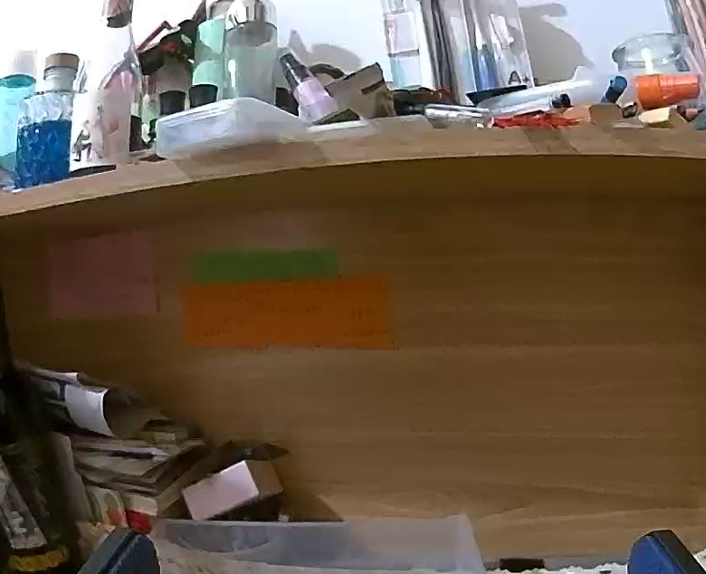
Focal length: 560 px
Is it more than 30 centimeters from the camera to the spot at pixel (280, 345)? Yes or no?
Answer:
Yes.
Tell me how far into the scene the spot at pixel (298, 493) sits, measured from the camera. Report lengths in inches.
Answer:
20.8 inches.
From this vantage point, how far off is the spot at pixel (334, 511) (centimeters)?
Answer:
52.1 centimeters.
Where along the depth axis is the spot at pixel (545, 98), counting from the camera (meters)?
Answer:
0.276 meters.
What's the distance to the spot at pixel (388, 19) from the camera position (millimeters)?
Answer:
445 millimeters.
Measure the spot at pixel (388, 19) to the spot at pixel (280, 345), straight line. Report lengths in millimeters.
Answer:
312 millimeters.
